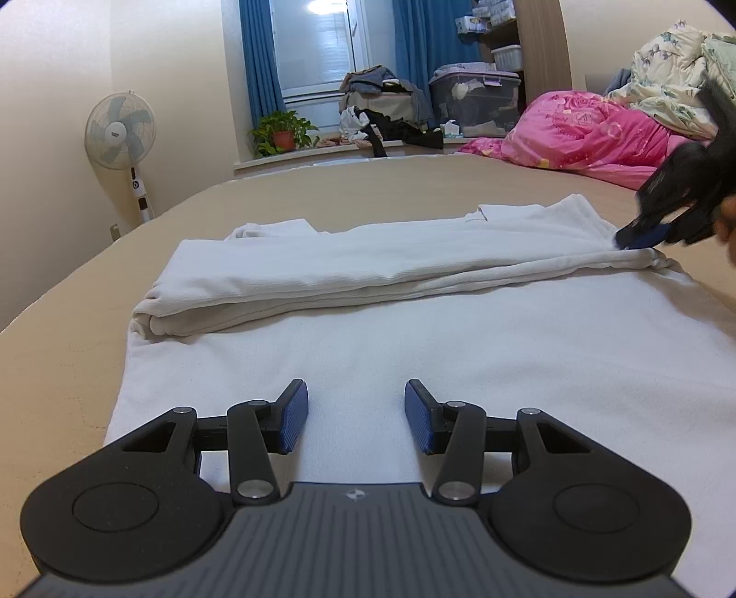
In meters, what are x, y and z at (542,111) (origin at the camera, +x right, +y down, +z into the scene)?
(0.708, -0.748, 1.022)

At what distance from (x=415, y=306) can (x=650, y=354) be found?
15.4cm

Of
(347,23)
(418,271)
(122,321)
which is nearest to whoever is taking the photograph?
(418,271)

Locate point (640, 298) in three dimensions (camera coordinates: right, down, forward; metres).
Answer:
(0.218, -0.006, 0.200)

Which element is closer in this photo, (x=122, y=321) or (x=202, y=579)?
(x=202, y=579)

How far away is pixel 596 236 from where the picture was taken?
0.953ft

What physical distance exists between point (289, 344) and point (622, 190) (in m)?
0.992

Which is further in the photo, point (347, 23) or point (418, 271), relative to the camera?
point (347, 23)

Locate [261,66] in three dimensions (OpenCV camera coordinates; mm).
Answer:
(-714, -1800, 2041)

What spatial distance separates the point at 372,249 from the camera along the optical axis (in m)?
0.261

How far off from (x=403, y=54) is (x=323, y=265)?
2.728m

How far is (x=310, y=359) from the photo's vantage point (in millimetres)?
179

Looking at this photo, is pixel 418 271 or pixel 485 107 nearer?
pixel 418 271

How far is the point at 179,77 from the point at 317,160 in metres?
1.051

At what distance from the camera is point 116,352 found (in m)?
0.221

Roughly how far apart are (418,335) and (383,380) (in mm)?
46

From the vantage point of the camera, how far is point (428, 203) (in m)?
0.556

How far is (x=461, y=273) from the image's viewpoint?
22.7cm

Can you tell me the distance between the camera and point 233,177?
1875mm

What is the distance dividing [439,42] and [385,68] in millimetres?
698

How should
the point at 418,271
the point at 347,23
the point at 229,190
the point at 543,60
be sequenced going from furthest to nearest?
the point at 347,23 → the point at 543,60 → the point at 229,190 → the point at 418,271

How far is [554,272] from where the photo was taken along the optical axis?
235 mm

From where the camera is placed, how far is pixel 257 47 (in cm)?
196.8
